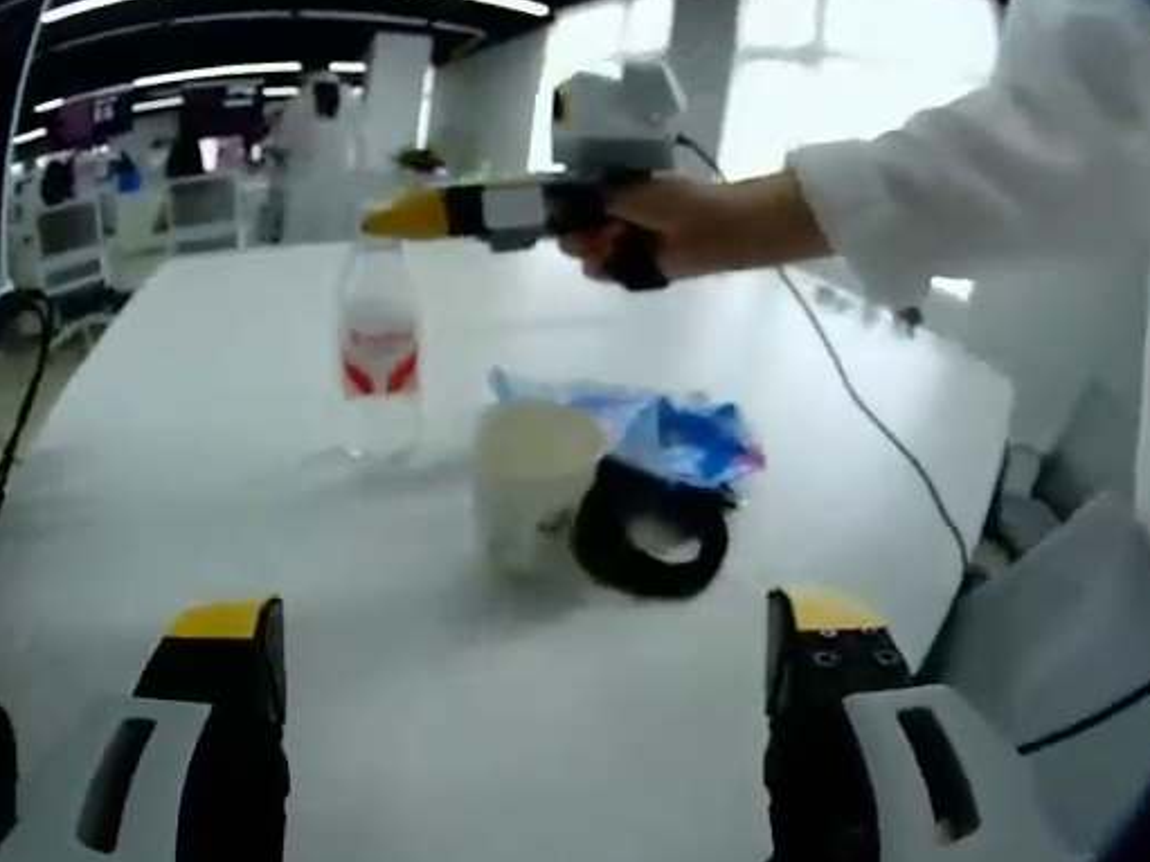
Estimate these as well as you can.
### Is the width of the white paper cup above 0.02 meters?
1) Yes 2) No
1)

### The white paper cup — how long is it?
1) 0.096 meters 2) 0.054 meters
1)

